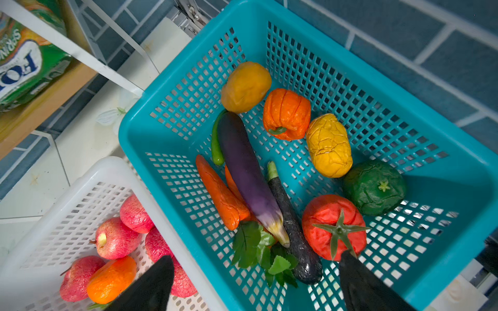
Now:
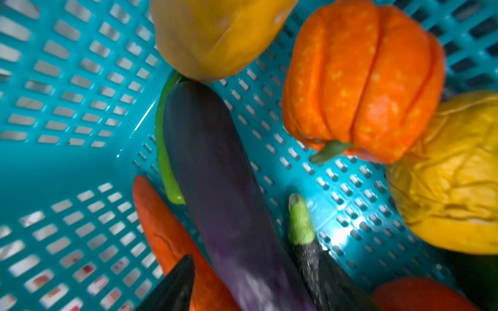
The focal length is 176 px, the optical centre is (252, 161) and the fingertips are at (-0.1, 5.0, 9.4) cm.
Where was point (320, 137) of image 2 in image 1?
[273, 126]
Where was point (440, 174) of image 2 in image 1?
[314, 138]
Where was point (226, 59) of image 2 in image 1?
[244, 104]
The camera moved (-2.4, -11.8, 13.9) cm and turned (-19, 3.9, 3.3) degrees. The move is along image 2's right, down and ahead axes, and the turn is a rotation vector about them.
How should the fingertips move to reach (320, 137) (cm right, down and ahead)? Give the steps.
Match in image 1: (273, 126)
Lens distortion: small
Corrected for the turn = (273, 126) rotated by (19, -3.9, -3.3) degrees = (259, 58)
Parallax in y = 58 - 137 = -79 px
Pixels from centre = 58 - 161 = -103 px
Depth = (focal length × move down - pixels from centre × move ahead) / parallax = (176 × (-11.8) - (-103) × 13.9) / (-79) = (-2076.8 - (-1431.7)) / (-79) = -645.1 / (-79) = 8.2 cm
Right of the camera = (x - centre x) × depth / focal length = (320 - 252) × 8.2 / 176 = 3.2 cm
Down from the camera = (y - centre y) × depth / focal length = (137 - 161) × 8.2 / 176 = -1.1 cm
Offset = (right, down, depth) - fingertips = (3.2, -1.1, 8.2) - (-0.1, 5.0, 9.4) = (3.3, -6.1, -1.2) cm
Would the fingertips close on that exact spot? no
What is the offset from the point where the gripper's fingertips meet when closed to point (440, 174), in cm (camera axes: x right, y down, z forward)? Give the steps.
Match in image 1: (314, 138)
Lens distortion: small
Corrected for the turn = (314, 138) rotated by (19, -3.9, -3.3) degrees = (303, 71)
Parallax in x = 303 - 440 = -137 px
Pixels from centre = 303 - 252 = 51 px
Depth = (focal length × move right - pixels from centre × move ahead) / parallax = (176 × (-2.4) - 51 × 13.9) / (-137) = (-422.4 - 708.9) / (-137) = -1131.3 / (-137) = 8.3 cm
Right of the camera = (x - centre x) × depth / focal length = (440 - 252) × 8.3 / 176 = 8.9 cm
Down from the camera = (y - centre y) × depth / focal length = (174 - 161) × 8.3 / 176 = 0.6 cm
Offset = (right, down, depth) - fingertips = (8.9, 0.6, 8.3) - (-0.1, 5.0, 9.4) = (9.0, -4.4, -1.1) cm
Would the fingertips close on that exact spot? no
